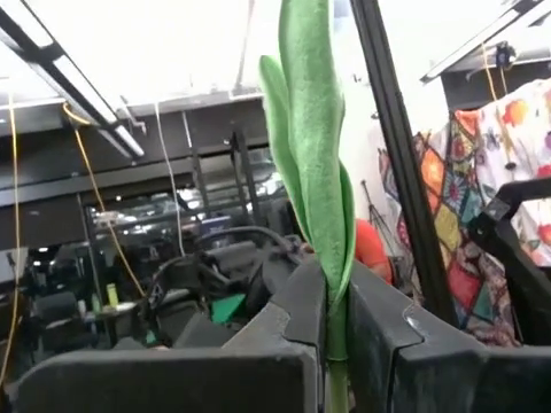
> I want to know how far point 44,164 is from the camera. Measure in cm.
430
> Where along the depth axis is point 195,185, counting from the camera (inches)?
182
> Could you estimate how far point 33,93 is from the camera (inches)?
143
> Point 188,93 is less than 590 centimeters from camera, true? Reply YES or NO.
YES
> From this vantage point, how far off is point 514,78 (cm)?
415
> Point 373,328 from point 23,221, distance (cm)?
495
